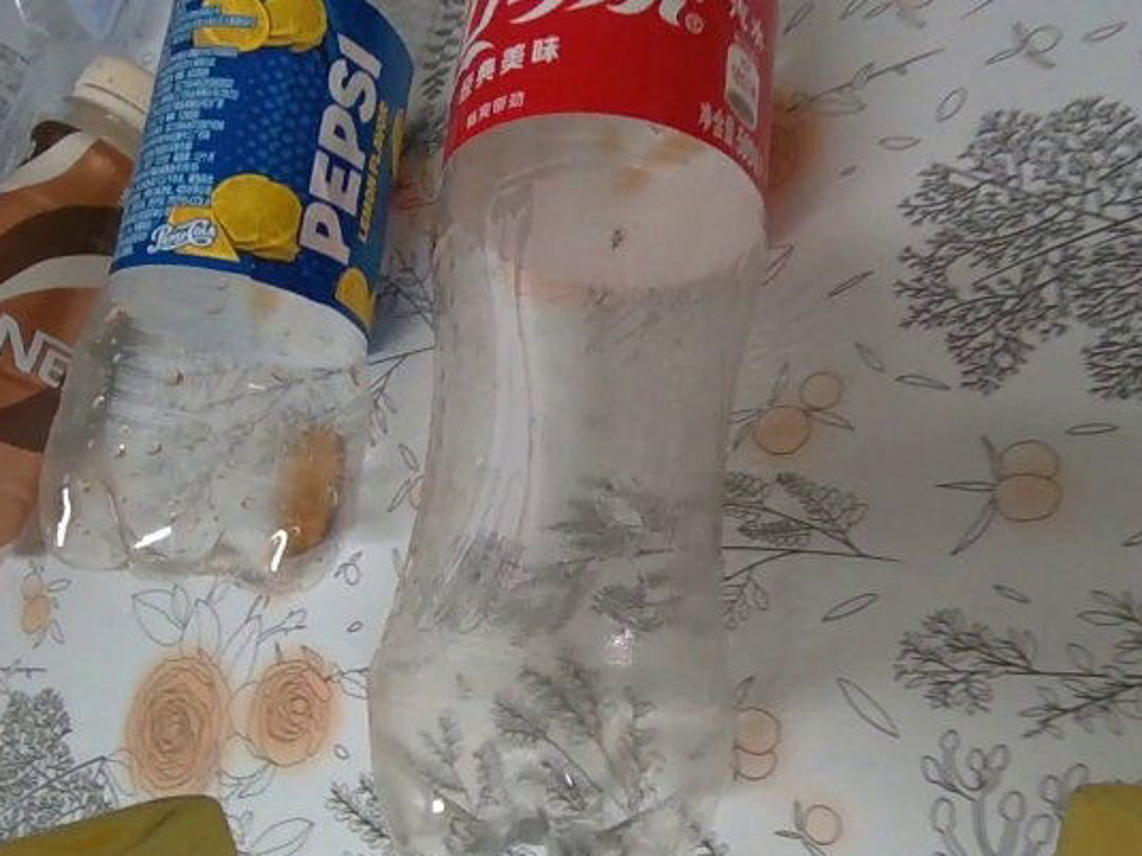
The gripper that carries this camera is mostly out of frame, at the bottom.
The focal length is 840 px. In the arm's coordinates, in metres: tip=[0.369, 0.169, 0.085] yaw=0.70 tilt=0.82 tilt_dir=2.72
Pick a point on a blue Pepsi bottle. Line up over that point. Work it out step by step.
Blue Pepsi bottle: at (246, 299)
Spot straight below the gripper: (803, 794)
Error right in the picture ~ -0.100 m
Error up in the picture ~ 0.102 m
Picture right, in the arm's axes = (cos(yaw), sin(yaw)) = (cos(0.70), sin(0.70)) = (0.765, 0.644)
Picture up, in the arm's axes = (-sin(yaw), cos(yaw)) = (-0.644, 0.765)
Move = error right * picture right + error up * picture up = -0.100 * (0.765, 0.644) + 0.102 * (-0.644, 0.765) = (-0.142, 0.014) m
New position = tip + move = (0.369, 0.169) + (-0.142, 0.014) = (0.227, 0.183) m
Length of the move = sqrt((-0.142)**2 + 0.014**2) = 0.143 m
Lined up before the move (within 0.02 m)? 0.143 >= 0.02, so no
